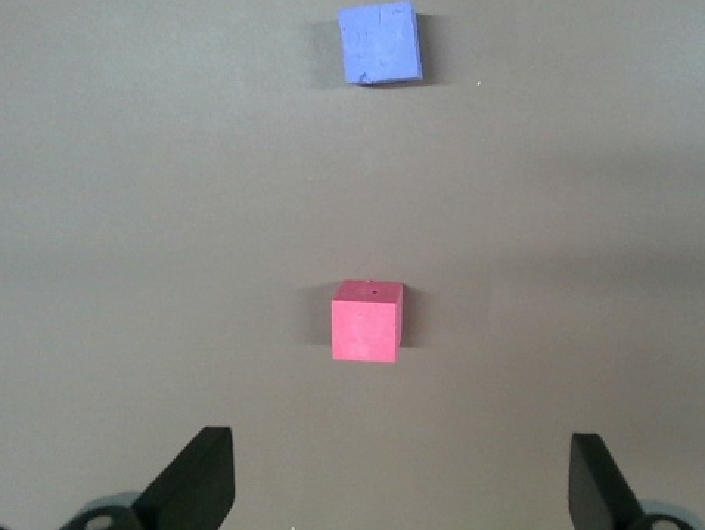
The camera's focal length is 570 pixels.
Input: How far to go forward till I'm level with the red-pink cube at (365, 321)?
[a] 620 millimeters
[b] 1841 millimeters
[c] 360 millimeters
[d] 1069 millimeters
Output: c
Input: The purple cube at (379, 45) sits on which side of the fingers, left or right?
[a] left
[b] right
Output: a
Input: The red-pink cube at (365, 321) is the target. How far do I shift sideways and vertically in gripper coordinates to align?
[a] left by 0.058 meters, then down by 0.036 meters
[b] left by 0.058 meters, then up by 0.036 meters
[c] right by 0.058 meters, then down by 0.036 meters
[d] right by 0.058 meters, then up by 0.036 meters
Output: a
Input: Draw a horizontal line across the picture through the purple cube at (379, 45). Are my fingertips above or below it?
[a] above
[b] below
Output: b
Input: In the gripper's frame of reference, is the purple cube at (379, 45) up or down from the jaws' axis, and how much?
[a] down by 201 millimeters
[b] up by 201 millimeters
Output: b
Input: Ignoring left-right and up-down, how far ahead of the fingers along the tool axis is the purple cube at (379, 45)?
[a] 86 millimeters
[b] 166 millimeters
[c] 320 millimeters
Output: c
